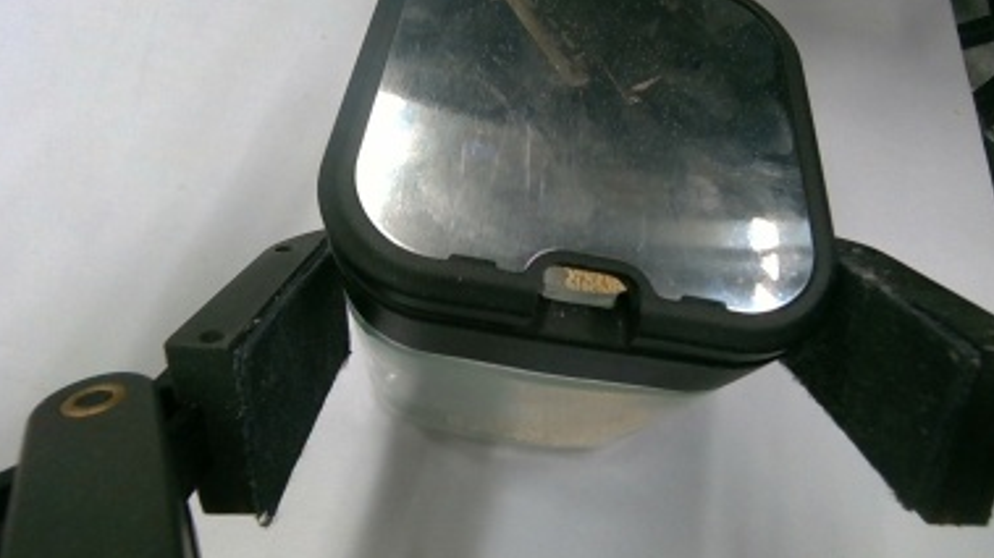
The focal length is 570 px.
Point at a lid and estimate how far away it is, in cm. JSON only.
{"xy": [573, 134], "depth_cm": 7.6}
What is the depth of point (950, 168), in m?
0.217
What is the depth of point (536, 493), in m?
0.144
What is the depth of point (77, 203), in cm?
16.2
